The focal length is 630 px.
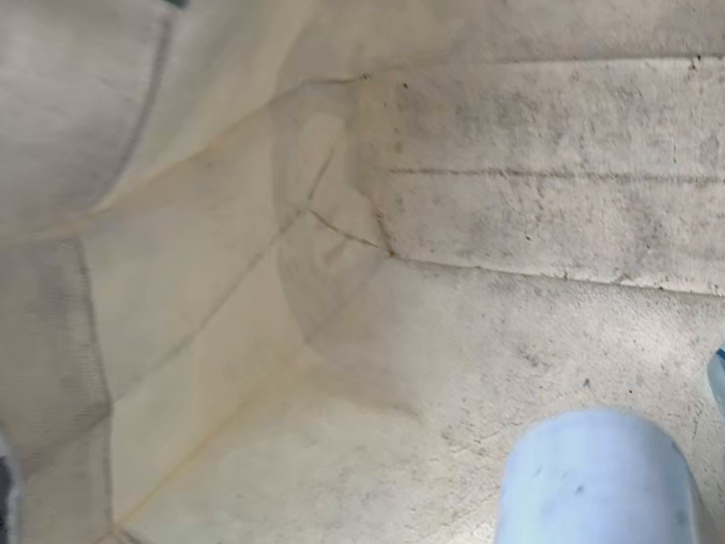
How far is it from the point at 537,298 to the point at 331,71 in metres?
0.134

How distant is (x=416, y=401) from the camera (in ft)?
0.937

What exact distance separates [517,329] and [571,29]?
12.6 centimetres

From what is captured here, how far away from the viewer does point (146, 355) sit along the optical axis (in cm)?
20.8

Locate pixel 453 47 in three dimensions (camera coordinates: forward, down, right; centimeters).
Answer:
(26.9, -8.9, 4.1)

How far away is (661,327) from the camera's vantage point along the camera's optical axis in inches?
10.41

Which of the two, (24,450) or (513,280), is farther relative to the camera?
(513,280)

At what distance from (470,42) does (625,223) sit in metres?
0.102

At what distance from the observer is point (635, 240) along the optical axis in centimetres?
27.3

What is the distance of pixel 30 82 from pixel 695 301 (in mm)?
252

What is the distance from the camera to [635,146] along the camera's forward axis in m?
0.259

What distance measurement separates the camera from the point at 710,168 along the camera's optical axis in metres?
0.246

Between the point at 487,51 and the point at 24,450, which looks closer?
the point at 24,450

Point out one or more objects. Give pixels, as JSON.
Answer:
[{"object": "pale blue sharpener", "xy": [602, 520]}]

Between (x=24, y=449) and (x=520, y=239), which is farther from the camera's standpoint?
(x=520, y=239)

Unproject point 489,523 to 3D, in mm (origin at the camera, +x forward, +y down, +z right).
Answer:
(237, 91, 51)

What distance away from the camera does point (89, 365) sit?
0.620 ft

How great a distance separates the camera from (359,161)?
322 millimetres
